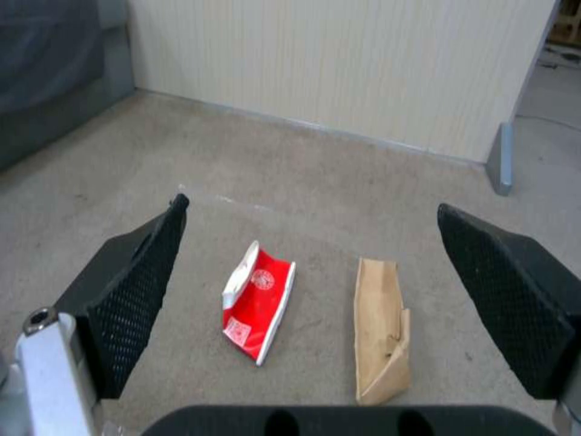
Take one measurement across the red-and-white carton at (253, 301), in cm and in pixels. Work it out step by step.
True size ≈ 14.9 cm
Opposite edges: (235, 344), (273, 257)
Size in the image = √((273 − 235)² + (344 − 257)²) = 95 px
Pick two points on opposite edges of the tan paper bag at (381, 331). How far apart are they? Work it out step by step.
True size ≈ 7.9 cm
Opposite edges: (354, 331), (410, 331)
Size in the image = 410 − 354 = 56 px
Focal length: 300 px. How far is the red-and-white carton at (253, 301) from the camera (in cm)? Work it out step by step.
Depth = focal length × true size ÷ size in the image = 300 × 14.9 ÷ 95 = 47.1 cm
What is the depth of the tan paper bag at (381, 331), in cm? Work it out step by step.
Depth = focal length × true size ÷ size in the image = 300 × 7.9 ÷ 56 = 42.3 cm
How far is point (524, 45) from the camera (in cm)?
80.3
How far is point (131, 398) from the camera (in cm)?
38.3
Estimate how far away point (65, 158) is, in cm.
74.4
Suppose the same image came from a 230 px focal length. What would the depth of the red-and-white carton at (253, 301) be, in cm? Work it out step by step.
Depth = focal length × true size ÷ size in the image = 230 × 14.9 ÷ 95 = 36.1 cm
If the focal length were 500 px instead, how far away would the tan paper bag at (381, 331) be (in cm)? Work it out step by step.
Depth = focal length × true size ÷ size in the image = 500 × 7.9 ÷ 56 = 70.5 cm
